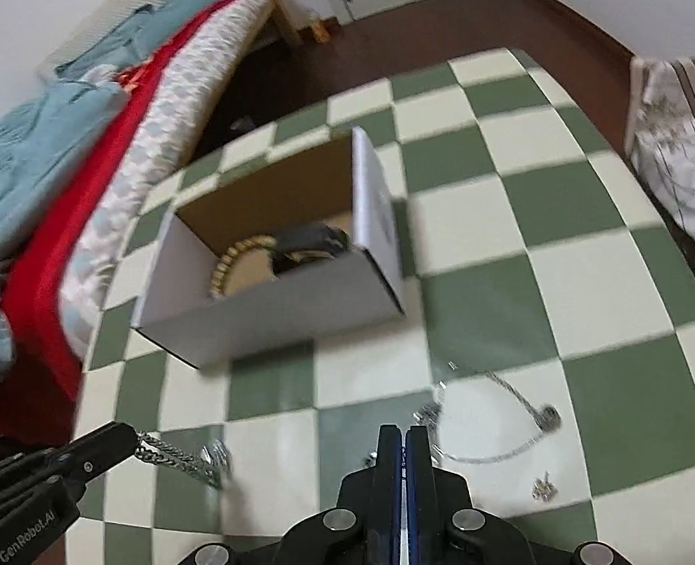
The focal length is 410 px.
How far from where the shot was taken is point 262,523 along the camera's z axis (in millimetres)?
222

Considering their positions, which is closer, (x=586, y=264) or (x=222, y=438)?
(x=586, y=264)

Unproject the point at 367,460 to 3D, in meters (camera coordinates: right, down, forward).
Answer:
(0.010, 0.101, 0.220)

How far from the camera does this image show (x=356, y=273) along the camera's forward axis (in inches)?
8.95

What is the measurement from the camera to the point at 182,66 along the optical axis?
0.96 m

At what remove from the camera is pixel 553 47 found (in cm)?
119.0

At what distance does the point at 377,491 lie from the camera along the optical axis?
8.7 centimetres

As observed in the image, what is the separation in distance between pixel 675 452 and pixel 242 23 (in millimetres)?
1596

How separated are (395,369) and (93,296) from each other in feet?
1.49

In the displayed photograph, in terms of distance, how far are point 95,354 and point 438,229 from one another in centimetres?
39.0

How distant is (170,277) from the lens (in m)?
0.32

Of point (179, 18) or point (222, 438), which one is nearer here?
point (222, 438)

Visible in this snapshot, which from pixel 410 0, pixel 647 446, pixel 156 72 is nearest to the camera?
pixel 647 446

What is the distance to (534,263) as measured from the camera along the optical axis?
24.6 cm

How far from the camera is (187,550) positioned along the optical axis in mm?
231

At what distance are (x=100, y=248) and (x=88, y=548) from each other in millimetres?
420

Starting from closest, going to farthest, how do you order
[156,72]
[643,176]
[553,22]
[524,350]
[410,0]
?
[524,350] < [643,176] < [156,72] < [553,22] < [410,0]

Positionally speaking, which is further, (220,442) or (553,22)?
(553,22)

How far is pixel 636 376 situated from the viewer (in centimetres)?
18.0

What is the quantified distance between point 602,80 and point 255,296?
1.31m

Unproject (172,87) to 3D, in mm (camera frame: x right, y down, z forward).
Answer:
(-439, -485, 869)

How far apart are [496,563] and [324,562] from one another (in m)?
0.03

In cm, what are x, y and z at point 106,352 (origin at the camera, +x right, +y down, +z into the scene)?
(-26.9, 6.7, 39.5)
